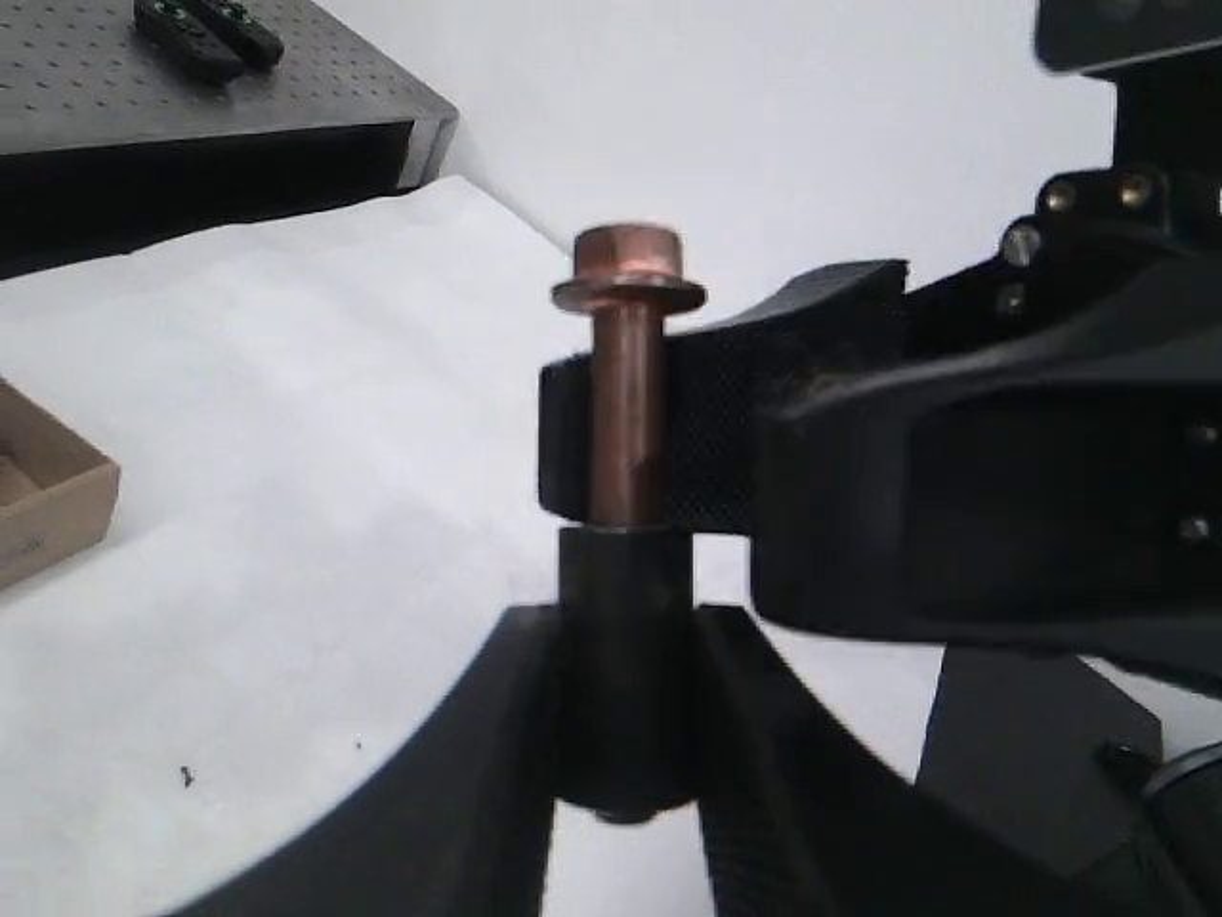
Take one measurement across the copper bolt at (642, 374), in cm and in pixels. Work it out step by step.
Physical size ~ 3.2 cm
Edge pixels: (618, 226), (662, 493)
Size in pixels = sqrt((662 - 618)**2 + (493 - 226)**2) = 271 px
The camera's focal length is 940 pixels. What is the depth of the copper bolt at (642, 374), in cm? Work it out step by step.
Depth = focal length * physical size / size in pixels = 940 * 3.2 / 271 = 11.1 cm
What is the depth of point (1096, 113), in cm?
63.8
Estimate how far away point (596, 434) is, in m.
0.114
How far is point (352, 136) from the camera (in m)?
0.774
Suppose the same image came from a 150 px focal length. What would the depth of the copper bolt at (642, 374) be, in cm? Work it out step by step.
Depth = focal length * physical size / size in pixels = 150 * 3.2 / 271 = 1.8 cm
